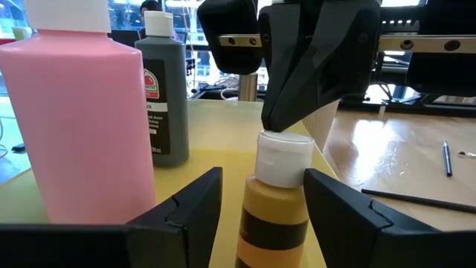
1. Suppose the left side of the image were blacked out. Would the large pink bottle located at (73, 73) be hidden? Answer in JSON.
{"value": "yes"}
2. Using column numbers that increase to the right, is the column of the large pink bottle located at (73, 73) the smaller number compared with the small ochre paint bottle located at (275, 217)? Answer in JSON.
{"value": "yes"}
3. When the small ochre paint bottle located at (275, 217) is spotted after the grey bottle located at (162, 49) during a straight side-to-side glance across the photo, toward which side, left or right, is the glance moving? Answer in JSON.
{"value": "right"}
